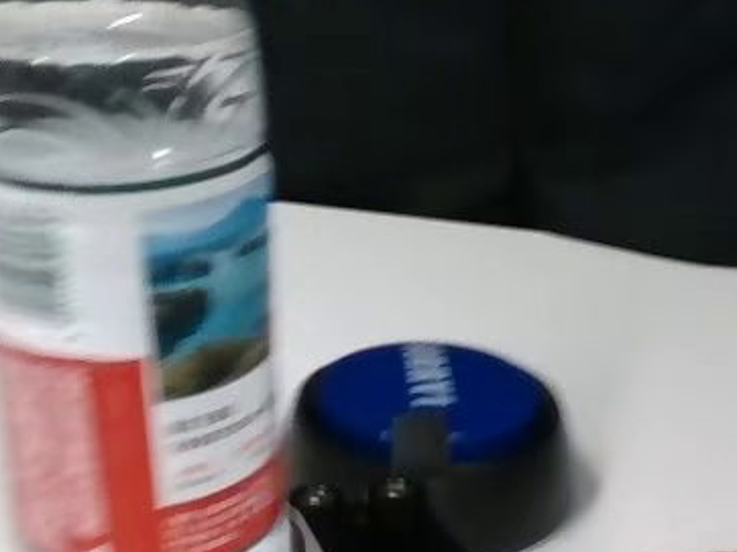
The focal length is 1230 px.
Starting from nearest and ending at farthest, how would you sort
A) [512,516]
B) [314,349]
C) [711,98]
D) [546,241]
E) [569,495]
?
[512,516]
[569,495]
[314,349]
[711,98]
[546,241]

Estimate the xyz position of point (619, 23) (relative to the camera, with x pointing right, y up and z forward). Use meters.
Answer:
(0.109, 0.109, 0.530)

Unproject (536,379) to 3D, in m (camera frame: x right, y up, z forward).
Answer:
(0.050, -0.031, 0.367)

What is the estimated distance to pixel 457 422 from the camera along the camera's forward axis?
1.097 ft

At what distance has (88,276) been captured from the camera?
23.8 centimetres

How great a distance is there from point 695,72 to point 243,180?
1.075 ft

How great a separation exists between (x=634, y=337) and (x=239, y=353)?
10.08 inches

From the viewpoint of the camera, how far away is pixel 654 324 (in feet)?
1.603

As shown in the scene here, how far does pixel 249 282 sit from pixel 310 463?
99 mm

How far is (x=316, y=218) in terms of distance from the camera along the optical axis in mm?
611

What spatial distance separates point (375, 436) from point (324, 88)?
0.995ft

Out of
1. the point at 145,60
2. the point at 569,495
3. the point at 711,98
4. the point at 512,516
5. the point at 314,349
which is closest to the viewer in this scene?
the point at 145,60

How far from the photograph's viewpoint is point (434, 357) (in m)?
0.367

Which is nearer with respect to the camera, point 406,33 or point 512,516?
point 512,516

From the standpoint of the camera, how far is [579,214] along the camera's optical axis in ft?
1.890

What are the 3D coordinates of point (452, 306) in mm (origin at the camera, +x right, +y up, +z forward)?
(35, -13, 507)

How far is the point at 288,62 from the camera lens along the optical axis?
0.600 m

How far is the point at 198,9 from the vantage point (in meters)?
0.233

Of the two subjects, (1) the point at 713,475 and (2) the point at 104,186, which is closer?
(2) the point at 104,186

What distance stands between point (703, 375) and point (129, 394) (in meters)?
0.260

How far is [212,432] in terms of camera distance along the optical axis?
25.9 cm

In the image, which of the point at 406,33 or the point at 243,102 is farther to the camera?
the point at 406,33
